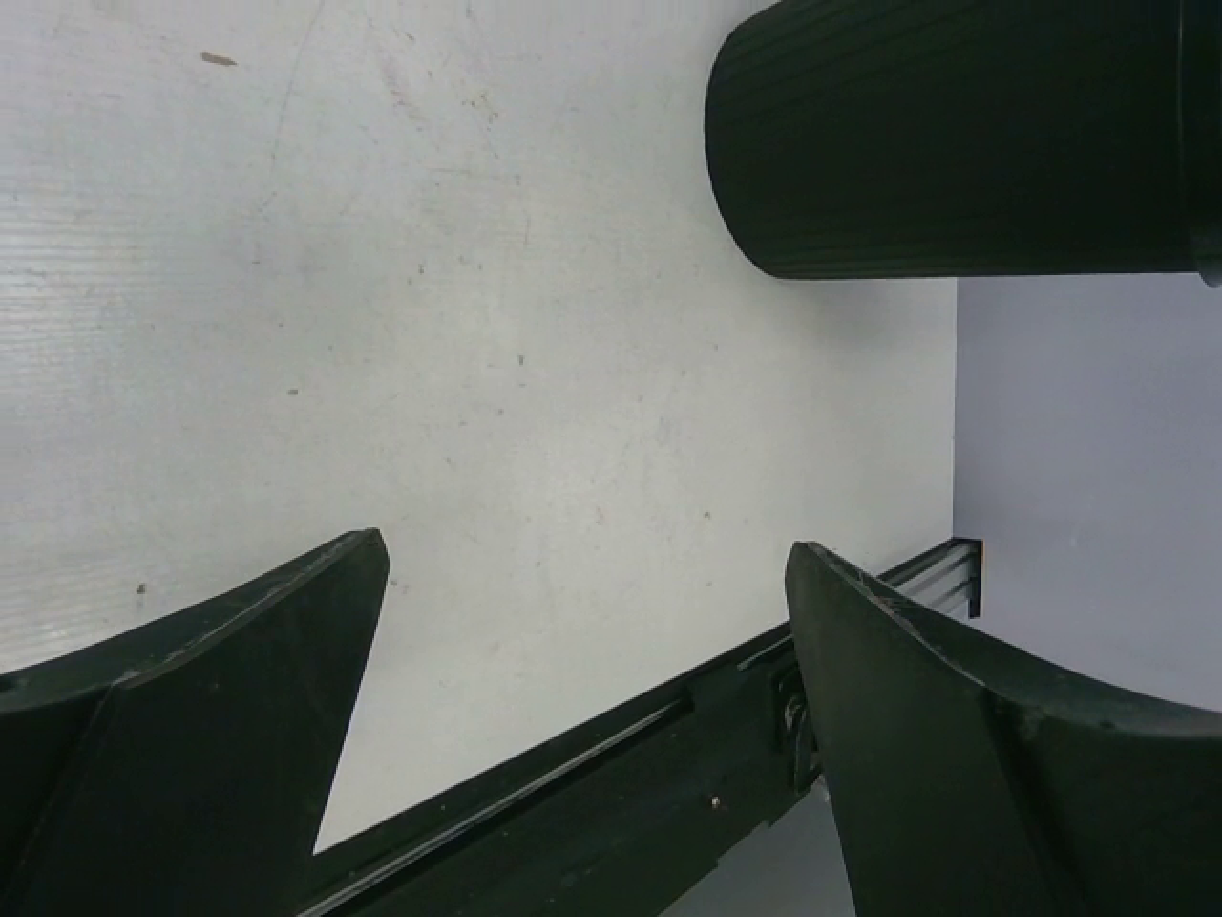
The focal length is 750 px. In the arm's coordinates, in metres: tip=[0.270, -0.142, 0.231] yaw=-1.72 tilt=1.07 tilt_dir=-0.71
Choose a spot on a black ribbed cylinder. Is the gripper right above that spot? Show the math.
Black ribbed cylinder: pixel (892, 138)
Where the gripper would land: (234, 485)
Gap right in the picture ≈ 0.286 m
Gap up in the picture ≈ 0.178 m
Picture right, in the arm's axes = (cos(yaw), sin(yaw)) = (cos(-1.72), sin(-1.72)) = (-0.149, -0.989)
Picture up, in the arm's axes = (-sin(yaw), cos(yaw)) = (0.989, -0.149)
Move = gap right × picture right + gap up × picture up = 0.286 × (-0.149, -0.989) + 0.178 × (0.989, -0.149) = (0.133, -0.309) m
New position = tip + move = (0.270, -0.142) + (0.133, -0.309) = (0.403, -0.451) m
Distance to move = √(0.133² + (-0.309)²) = 0.336 m
Lined up (within 0.02 m)? 0.336 ≥ 0.02, so no
